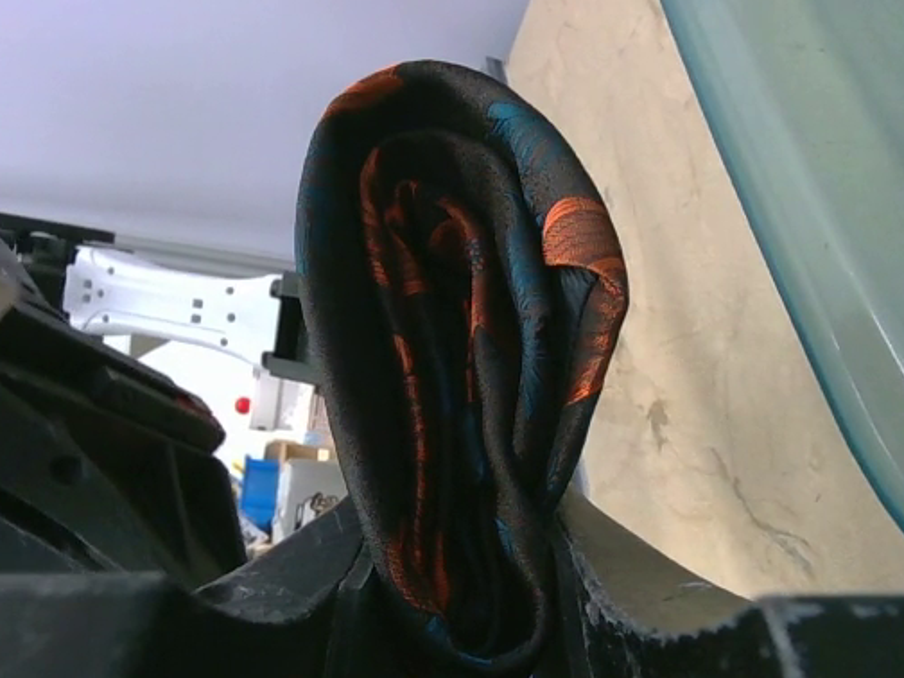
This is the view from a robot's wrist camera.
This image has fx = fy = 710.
Query: Quick question, how long is the fabric at <463, 264>?
Result: The longest measurement of the fabric at <463, 264> is around 85 mm.
Query: In the real world, how wide is the fabric at <463, 264>?
Result: The real width of the fabric at <463, 264> is roughly 38 mm.
Query: What is the distance between the camera and the fabric at <463, 264>?
Result: The fabric at <463, 264> appears at a camera distance of 108 mm.
Query: Let me know the depth of the translucent teal lid at <861, 58>.
Result: From the viewpoint of this photo, the translucent teal lid at <861, 58> is 221 mm away.
